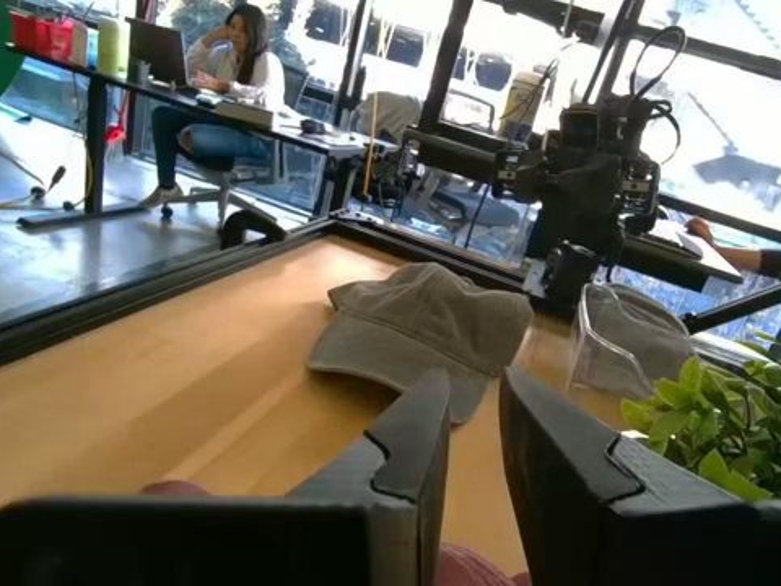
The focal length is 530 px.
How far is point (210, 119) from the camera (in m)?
2.149
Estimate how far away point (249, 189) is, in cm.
339.5
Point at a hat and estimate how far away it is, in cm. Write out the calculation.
Location: (420, 323)
Endpoints: (398, 389), (444, 269)
Span in the image = √((444 - 398)² + (389 - 269)²) = 129 px
Real span ≈ 11.5 cm
Distance = focal length · real span / span in the image = 530 · 11.5 / 129 = 47.2 cm
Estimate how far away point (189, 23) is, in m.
3.254
